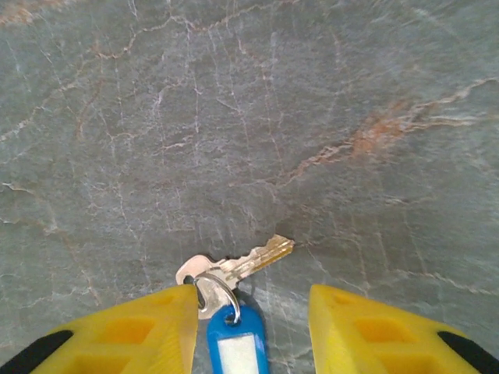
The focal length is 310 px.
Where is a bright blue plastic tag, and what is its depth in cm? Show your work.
Position in the image: (236, 346)
Endpoints: (208, 344), (265, 337)
Size in pixels = √((265 - 208)² + (344 - 337)²) = 57 px
Physical size ≈ 2.2 cm
Distance from the camera = focal length × physical size / size in pixels = 310 × 2.2 / 57 = 12.0 cm
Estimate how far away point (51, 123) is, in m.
0.14
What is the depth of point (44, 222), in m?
0.16
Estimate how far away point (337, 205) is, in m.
0.10
